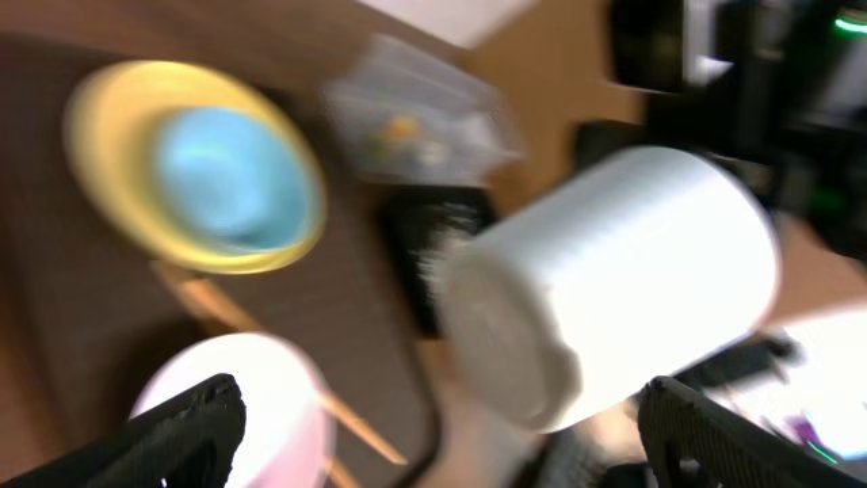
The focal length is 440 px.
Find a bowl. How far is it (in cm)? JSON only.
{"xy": [230, 175], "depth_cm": 36.6}
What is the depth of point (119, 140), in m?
0.301
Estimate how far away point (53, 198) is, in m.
0.268
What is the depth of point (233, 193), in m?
0.363
